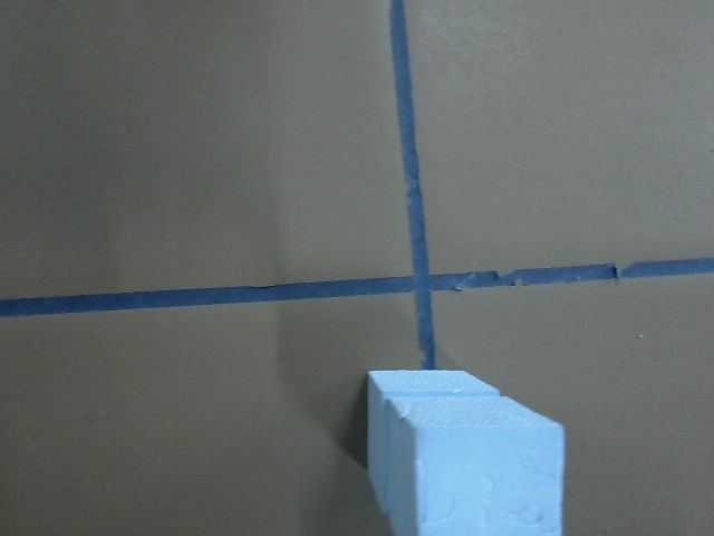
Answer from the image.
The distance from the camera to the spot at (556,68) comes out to 32.4 centimeters.
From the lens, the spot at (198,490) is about 30.0 centimeters away.
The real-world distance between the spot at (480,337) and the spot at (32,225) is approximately 26.8 centimeters.
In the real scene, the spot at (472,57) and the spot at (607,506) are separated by 29.2 centimeters, point to point.
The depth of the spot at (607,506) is 32.5 centimeters.
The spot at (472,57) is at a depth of 31.9 centimeters.
